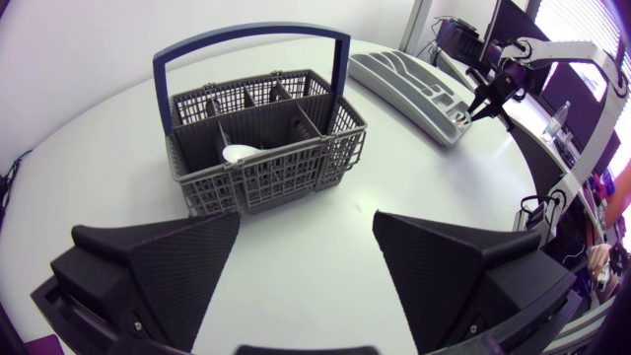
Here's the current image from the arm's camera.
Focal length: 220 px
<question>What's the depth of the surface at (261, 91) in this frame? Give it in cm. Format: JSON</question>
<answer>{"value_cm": 31.9}</answer>
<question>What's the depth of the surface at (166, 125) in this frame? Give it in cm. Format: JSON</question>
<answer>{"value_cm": 19.7}</answer>
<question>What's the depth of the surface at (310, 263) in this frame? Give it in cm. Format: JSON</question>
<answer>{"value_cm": 25.6}</answer>
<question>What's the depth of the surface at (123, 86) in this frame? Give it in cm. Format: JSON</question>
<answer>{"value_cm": 45.3}</answer>
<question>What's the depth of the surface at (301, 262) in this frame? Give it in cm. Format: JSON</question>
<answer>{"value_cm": 25.6}</answer>
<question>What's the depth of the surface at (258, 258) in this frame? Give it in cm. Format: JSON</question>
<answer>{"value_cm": 25.2}</answer>
